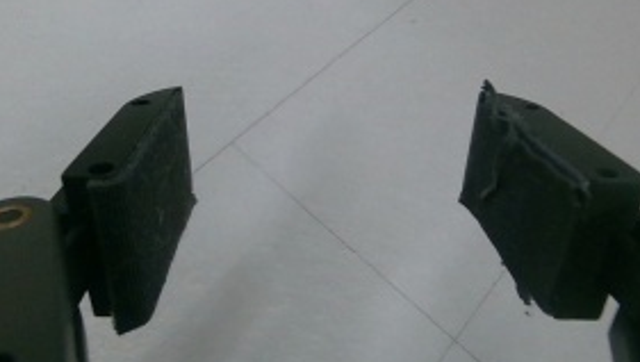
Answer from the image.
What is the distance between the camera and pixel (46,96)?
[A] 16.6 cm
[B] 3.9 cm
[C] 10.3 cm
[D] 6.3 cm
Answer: A
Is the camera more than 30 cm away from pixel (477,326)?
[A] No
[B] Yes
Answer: A
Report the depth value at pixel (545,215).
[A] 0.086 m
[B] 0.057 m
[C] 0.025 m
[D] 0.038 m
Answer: A
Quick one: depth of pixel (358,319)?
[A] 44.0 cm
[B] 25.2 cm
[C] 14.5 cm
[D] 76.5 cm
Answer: C
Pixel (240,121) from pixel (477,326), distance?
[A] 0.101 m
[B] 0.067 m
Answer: A
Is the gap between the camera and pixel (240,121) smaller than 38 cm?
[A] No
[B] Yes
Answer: B
